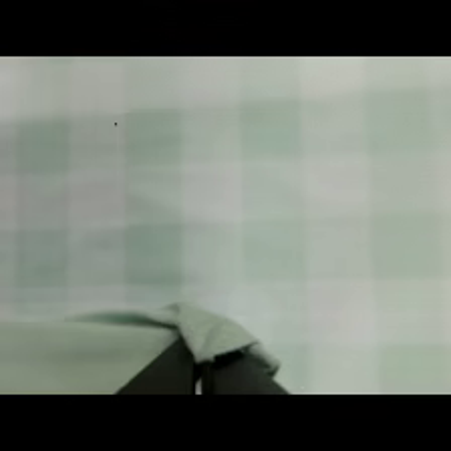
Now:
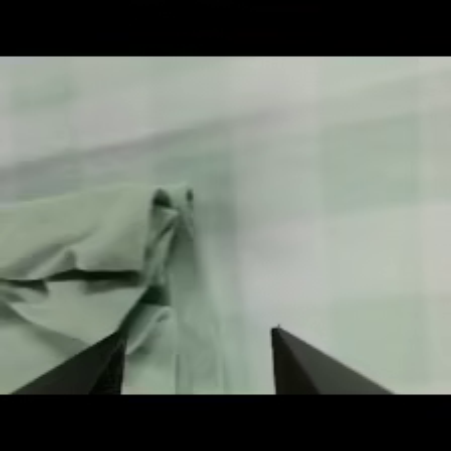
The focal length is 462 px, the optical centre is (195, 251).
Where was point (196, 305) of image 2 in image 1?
out of view
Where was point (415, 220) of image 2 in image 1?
out of view
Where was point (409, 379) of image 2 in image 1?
out of view
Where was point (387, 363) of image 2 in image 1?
out of view
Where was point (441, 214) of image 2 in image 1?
out of view
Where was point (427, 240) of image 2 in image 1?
out of view
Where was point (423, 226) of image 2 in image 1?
out of view
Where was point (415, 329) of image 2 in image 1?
out of view
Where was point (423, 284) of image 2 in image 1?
out of view
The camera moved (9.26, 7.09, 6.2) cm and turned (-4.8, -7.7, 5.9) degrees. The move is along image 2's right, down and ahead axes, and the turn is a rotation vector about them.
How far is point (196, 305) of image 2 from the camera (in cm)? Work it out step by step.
Match in image 1: out of view, so can't triangulate
Estimated depth ≈ 22.3 cm
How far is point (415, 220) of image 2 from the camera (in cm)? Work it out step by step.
Match in image 1: out of view, so can't triangulate
Estimated depth ≈ 19.4 cm
